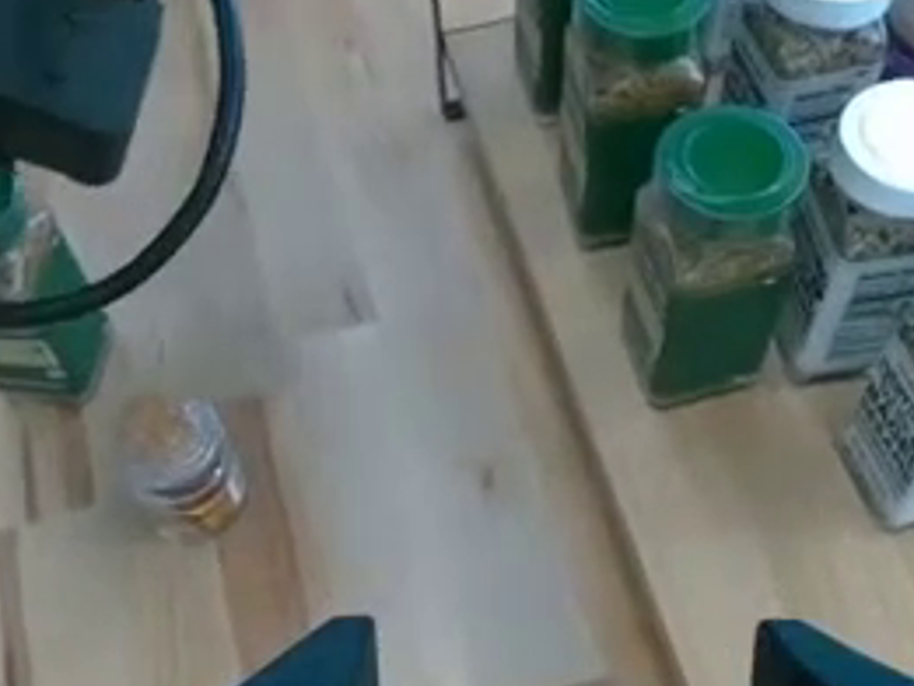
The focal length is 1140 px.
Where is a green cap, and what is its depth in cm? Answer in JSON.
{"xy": [730, 152], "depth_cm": 33.4}
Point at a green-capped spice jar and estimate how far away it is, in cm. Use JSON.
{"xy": [712, 243], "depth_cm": 33.5}
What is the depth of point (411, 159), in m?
0.538
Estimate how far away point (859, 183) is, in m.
0.335
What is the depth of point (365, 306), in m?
0.500
